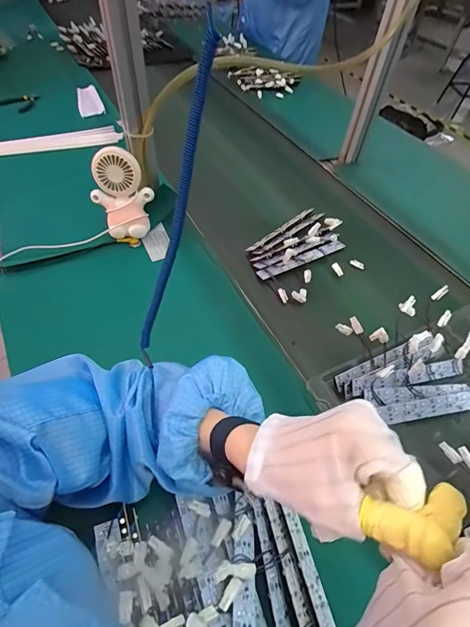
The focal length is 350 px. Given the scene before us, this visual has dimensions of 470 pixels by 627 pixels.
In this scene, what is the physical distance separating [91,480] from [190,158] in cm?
29.3

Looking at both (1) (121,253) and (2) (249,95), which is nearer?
(1) (121,253)

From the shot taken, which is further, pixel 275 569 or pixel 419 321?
pixel 419 321

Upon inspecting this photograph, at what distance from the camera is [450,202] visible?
0.823 meters

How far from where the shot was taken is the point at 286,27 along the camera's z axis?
1.381 metres

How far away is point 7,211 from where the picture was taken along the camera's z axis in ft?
3.370

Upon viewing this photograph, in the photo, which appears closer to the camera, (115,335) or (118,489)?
(118,489)

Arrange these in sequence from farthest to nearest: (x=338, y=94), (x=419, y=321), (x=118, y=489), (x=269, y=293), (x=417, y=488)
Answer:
(x=338, y=94)
(x=269, y=293)
(x=419, y=321)
(x=118, y=489)
(x=417, y=488)

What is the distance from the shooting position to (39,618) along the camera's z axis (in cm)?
20.3

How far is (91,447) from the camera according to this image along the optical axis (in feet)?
1.058

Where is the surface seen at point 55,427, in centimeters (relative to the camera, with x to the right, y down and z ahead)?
(-15.3, 9.7, 29.7)

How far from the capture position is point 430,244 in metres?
0.842

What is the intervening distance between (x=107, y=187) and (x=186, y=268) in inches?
8.82

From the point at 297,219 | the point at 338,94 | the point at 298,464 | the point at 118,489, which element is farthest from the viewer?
the point at 338,94

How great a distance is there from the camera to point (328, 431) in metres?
0.207

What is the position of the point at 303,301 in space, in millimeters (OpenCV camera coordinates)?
(116, -21, 601)

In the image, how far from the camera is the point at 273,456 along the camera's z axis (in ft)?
0.720

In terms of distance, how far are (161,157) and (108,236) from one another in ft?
0.553

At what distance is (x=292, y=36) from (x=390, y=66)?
3.018 ft

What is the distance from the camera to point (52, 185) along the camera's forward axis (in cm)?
95.7

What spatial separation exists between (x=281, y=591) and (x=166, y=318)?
1.902 feet

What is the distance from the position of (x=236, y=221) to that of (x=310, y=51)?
1.255m

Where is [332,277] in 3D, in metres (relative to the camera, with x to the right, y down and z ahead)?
(0.176, -0.066, 0.643)
